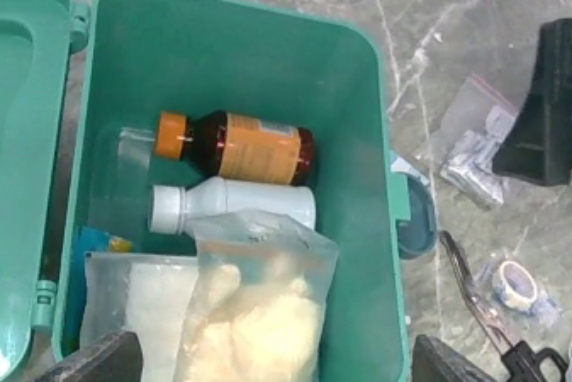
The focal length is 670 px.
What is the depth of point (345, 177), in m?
0.40
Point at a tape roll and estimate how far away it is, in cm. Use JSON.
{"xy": [515, 284], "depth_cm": 48.0}
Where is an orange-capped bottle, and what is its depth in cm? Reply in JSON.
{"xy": [231, 146], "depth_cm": 41.5}
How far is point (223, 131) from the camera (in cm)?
41.5
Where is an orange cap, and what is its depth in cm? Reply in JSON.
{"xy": [172, 123], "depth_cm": 41.3}
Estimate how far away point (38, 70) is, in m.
0.32
